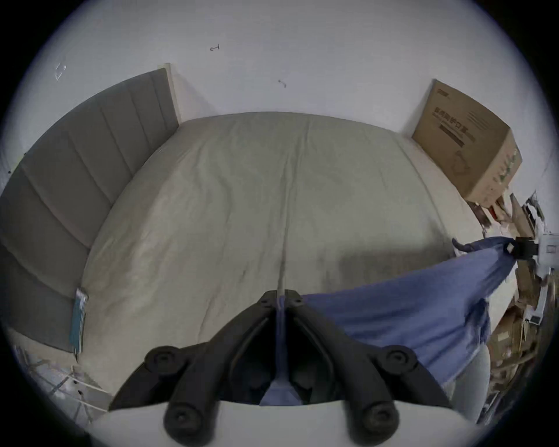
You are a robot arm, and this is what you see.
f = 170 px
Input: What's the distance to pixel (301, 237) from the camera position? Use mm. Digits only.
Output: 319
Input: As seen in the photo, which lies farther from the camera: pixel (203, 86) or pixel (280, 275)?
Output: pixel (203, 86)
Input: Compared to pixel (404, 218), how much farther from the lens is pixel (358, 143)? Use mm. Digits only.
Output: 229
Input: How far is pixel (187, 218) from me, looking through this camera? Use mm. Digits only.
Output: 335
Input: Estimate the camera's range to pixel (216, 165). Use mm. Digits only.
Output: 451
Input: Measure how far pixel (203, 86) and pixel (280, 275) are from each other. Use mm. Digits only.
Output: 972
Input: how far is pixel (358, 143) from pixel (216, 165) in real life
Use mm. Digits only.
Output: 559
